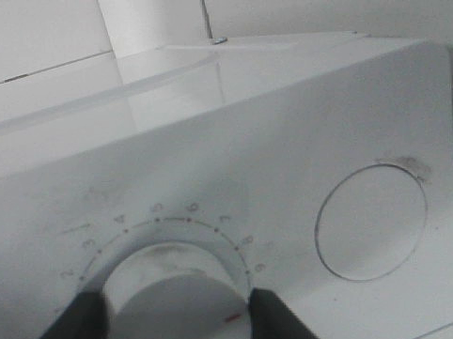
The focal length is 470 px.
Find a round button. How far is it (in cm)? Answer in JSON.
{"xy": [371, 224], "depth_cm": 13.5}
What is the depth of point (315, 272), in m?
0.136
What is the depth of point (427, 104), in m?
0.127
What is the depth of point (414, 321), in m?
0.151
